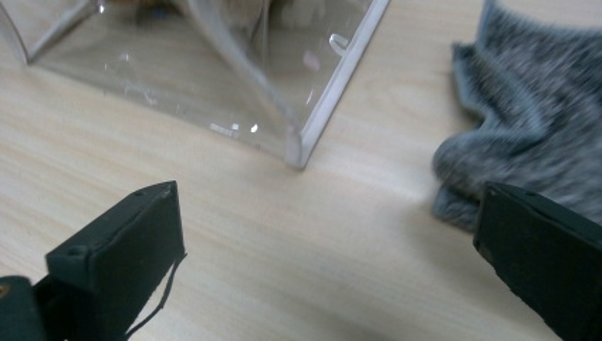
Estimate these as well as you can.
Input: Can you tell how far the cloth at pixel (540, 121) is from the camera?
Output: 14.0cm
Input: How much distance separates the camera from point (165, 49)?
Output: 23.6cm
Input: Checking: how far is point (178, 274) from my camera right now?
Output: 14.8cm
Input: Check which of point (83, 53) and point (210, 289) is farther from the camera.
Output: point (83, 53)
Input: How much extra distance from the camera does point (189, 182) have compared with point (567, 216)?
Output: 10.8cm
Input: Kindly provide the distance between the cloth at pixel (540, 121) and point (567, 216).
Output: 9.6cm
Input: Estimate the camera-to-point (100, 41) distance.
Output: 24.9cm
